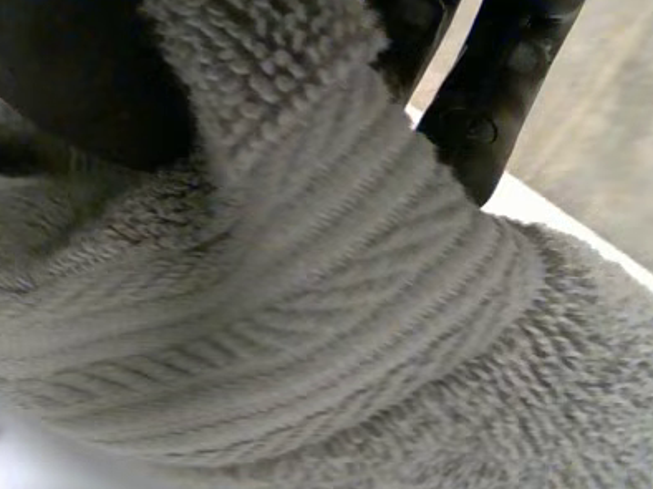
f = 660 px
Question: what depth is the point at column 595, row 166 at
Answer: 53 centimeters

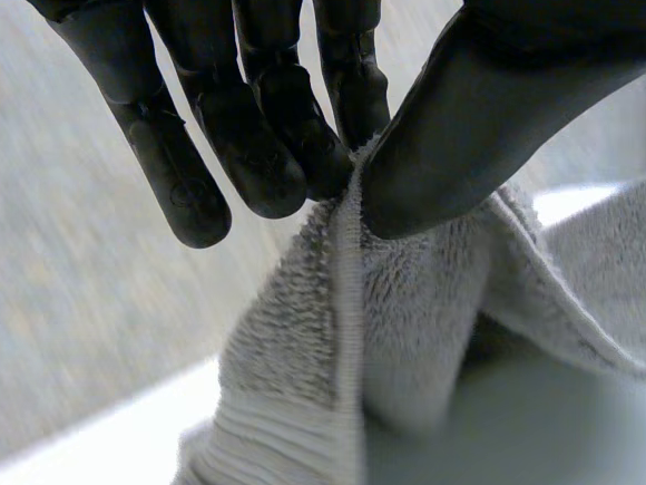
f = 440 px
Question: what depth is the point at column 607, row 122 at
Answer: 104 centimeters

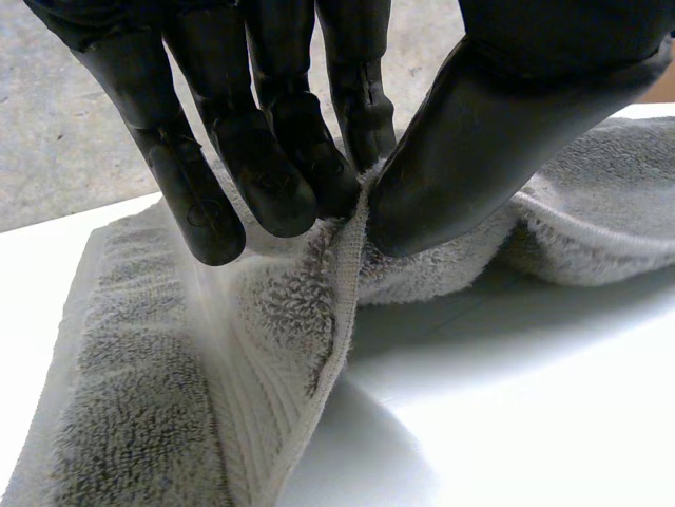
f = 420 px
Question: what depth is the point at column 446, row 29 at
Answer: 84 centimeters

